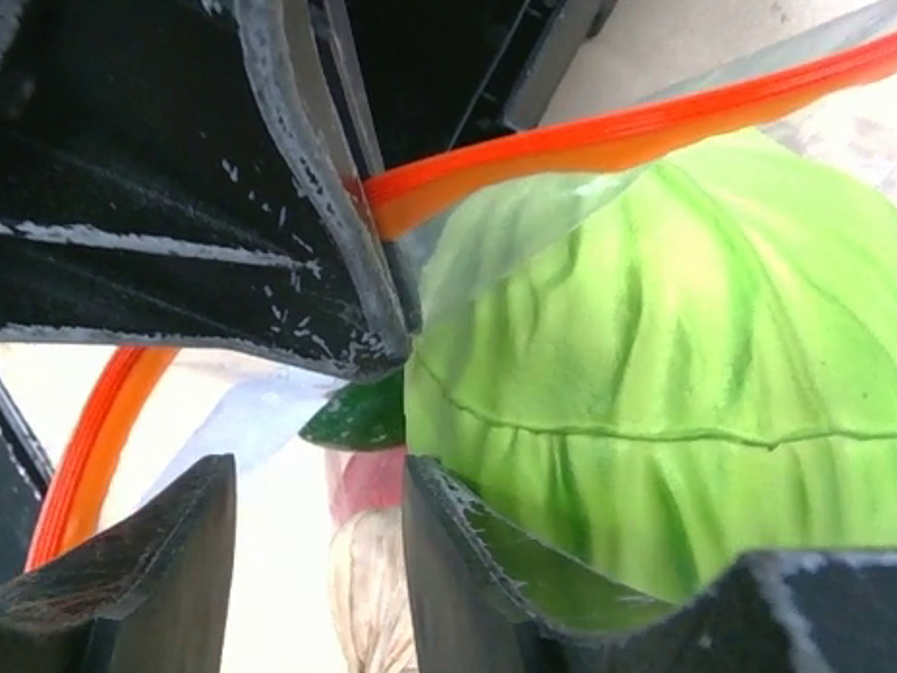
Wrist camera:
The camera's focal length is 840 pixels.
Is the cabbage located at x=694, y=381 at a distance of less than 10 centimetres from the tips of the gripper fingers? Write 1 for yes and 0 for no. 1
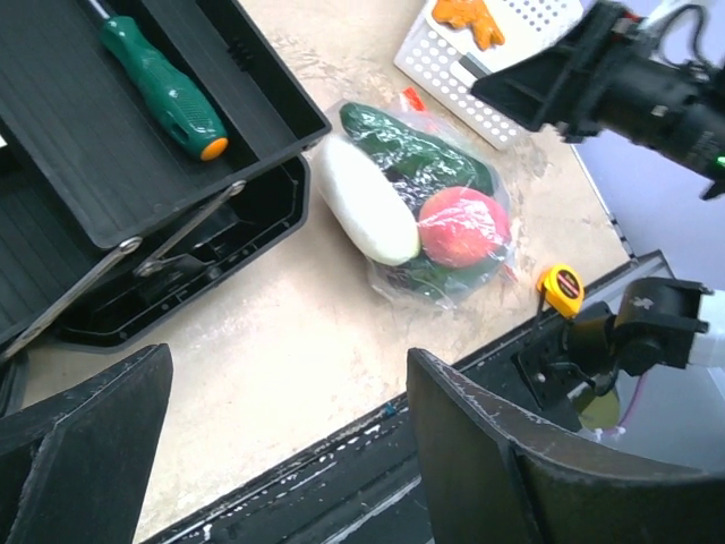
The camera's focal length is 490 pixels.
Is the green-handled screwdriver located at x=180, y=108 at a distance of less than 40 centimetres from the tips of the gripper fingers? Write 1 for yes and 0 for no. 1
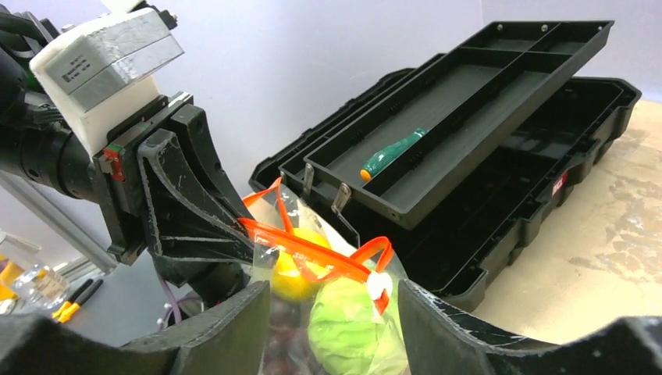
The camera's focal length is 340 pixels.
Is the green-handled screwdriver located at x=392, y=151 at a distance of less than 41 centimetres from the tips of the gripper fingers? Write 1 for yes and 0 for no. 1
